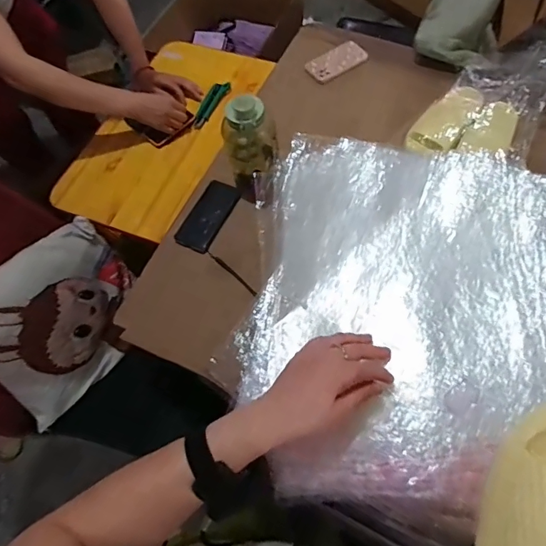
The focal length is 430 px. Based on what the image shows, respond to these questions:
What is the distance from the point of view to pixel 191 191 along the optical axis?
3.374 ft

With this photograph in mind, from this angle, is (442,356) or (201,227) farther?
(201,227)

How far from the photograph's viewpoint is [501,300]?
51.5cm

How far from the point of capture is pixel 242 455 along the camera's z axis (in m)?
0.43

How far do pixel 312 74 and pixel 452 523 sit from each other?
3.400 ft

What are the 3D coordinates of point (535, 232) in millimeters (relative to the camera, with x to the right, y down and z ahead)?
(349, -54, 546)

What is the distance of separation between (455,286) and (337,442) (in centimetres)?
23.9

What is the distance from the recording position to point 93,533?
393 mm

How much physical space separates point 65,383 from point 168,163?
56.0 centimetres

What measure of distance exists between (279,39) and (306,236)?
1111 millimetres

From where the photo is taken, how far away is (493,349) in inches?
19.36

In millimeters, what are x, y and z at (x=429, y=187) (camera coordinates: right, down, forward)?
(219, -119, 582)

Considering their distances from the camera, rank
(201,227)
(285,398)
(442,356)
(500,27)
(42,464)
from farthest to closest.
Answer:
(500,27)
(42,464)
(201,227)
(442,356)
(285,398)

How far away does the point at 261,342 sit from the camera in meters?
0.56

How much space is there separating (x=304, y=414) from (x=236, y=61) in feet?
3.45

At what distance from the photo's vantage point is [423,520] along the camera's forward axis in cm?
47.8

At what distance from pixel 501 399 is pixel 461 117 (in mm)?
695

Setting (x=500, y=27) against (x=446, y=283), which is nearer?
(x=446, y=283)

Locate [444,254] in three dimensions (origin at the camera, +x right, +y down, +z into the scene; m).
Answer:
(0.227, -0.024, 0.553)

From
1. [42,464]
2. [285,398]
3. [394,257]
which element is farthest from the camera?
[42,464]

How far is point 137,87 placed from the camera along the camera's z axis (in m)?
1.14

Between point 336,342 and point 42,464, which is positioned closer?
point 336,342

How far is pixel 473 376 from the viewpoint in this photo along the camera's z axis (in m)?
0.48
